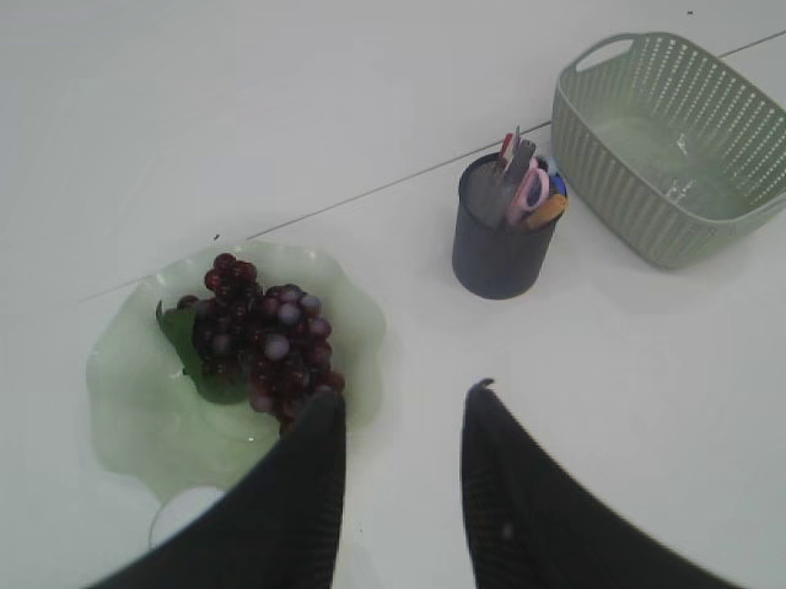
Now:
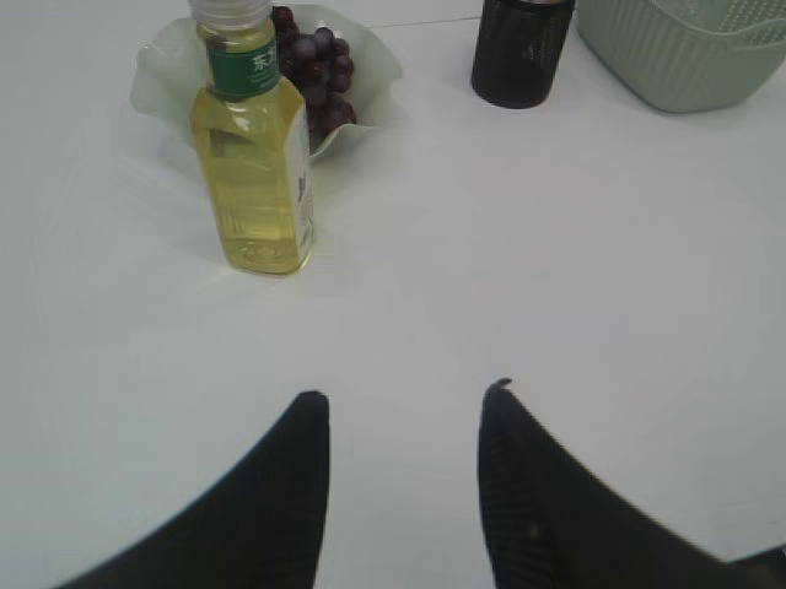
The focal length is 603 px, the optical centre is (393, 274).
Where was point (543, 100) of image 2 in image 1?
[534, 279]
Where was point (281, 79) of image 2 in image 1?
hidden
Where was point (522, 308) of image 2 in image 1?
out of view
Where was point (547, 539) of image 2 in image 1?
on the gripper
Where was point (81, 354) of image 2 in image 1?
out of view
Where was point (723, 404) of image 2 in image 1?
out of view
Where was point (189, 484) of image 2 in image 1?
out of view
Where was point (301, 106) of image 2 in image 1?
hidden
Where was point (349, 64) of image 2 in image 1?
[324, 327]
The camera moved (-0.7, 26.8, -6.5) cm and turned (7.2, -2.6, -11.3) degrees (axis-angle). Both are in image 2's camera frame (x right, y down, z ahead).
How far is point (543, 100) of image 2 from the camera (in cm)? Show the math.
In image 1: (534, 279)
Lens distortion: small
Without the rotation = (534, 279) rotated by (-7.2, 2.6, 11.3) degrees = (554, 386)
Disparity in y = 386 - 100 = 286 px
Pixels from centre = 386 - 274 = 112 px
Depth = (focal length * move down - pixels from centre * move ahead) / disparity = (603 * 26.8 - 112 * (-6.5)) / 286 = (16160.4 - (-728)) / 286 = 16888.4 / 286 = 59.1 cm
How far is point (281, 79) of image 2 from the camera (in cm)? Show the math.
In image 1: hidden, so can't triangulate
Estimated depth ≈ 35.7 cm
